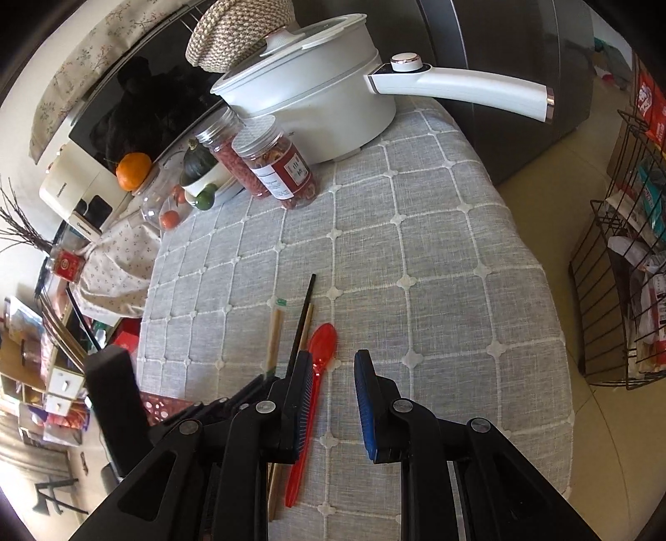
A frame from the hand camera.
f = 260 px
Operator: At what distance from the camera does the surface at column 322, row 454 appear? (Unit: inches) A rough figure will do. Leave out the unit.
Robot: 8
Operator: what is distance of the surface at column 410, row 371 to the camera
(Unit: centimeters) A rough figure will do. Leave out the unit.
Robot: 20
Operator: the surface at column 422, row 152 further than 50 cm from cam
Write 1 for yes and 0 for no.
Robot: 0
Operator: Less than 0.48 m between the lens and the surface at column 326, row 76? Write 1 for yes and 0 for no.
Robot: 1
